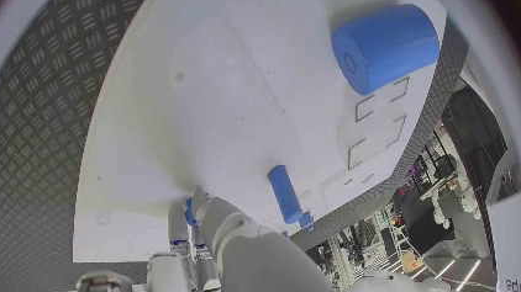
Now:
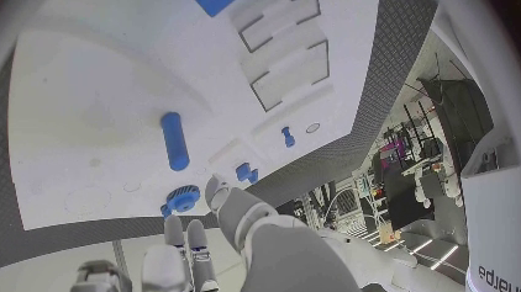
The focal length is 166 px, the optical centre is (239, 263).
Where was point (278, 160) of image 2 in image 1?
[331, 206]
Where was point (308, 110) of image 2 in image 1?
[369, 164]
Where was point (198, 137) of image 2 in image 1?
hidden
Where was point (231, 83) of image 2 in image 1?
[328, 142]
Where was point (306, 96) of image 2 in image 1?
[372, 153]
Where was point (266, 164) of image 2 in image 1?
[320, 210]
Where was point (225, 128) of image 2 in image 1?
[305, 181]
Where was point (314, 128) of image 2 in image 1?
[368, 178]
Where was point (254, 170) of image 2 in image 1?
[311, 217]
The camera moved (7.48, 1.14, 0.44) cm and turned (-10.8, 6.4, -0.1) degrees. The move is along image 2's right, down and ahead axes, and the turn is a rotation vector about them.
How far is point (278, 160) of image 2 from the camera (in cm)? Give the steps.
Same point in image 1: (331, 206)
Lens distortion: too large to triangulate
Estimated depth ≈ 28.4 cm
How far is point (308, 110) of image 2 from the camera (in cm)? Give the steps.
Same point in image 1: (369, 164)
Lens distortion: too large to triangulate
Estimated depth ≈ 16.2 cm
